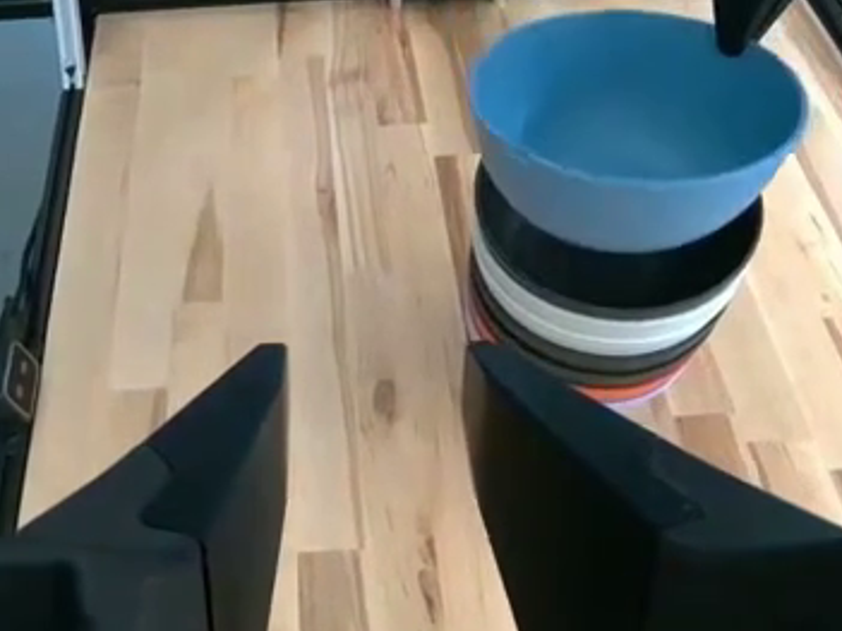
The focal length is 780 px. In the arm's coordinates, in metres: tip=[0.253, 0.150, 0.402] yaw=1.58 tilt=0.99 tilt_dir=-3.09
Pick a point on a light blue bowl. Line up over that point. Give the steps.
Light blue bowl: pixel (641, 128)
Going straight down, the gripper lands: below the image
Offset right in the image ≈ 0.157 m
Offset up in the image ≈ 0.256 m
Image right, in the arm's axes = (cos(yaw), sin(yaw)) = (cos(1.58), sin(1.58)) = (-0.009, 1.000)
Image up, in the arm's axes = (-sin(yaw), cos(yaw)) = (-1.000, -0.009)
Move = offset right * image right + offset up * image up = 0.157 * (-0.009, 1.000) + 0.256 * (-1.000, -0.009) = (-0.257, 0.155) m
Target = tip + move = (0.253, 0.150) + (-0.257, 0.155) = (-0.004, 0.305) m
Length of the move = sqrt((-0.257)^2 + 0.155^2) = 0.300 m
Already lined up (within 0.02 m)? 0.300 >= 0.02, so no
